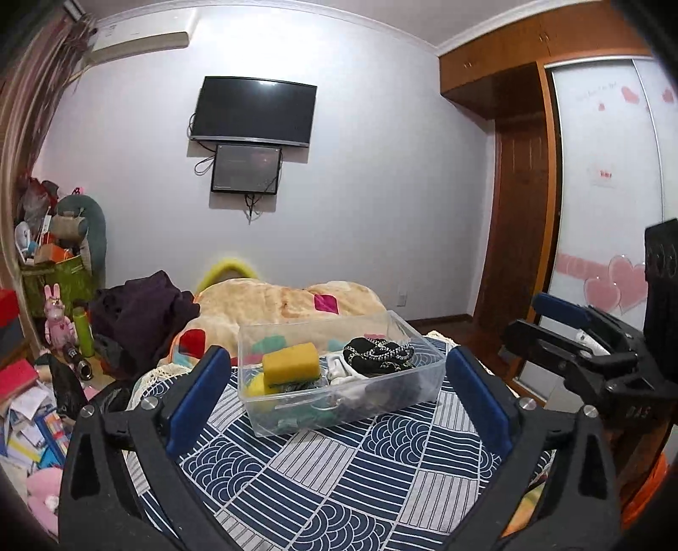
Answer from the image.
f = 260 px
Check which of pixel <443, 138> and pixel <264, 340> is farther from the camera. Tell me briefly. Answer: Pixel <443, 138>, I'd say.
What's nearer the camera in this picture, the yellow sponge at <291, 363> or pixel <156, 266>? Tell me briefly. Answer: Should be the yellow sponge at <291, 363>.
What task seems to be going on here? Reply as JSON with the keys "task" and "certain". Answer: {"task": "picking items out of or putting them into a clear plastic bin", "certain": false}
How far does pixel <515, 87> sit from pixel <264, 340>? Tell me briefly. Answer: Around 2252 mm, point to point.
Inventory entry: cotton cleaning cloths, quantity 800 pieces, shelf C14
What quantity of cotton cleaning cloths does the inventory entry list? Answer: 800 pieces
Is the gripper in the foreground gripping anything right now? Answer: No, its jaws are open and it doesn't appear to be gripping anything.
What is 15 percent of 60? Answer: 9
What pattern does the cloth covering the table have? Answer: It has a patchwork of navy and white squares with stripes and wave-like arcs.
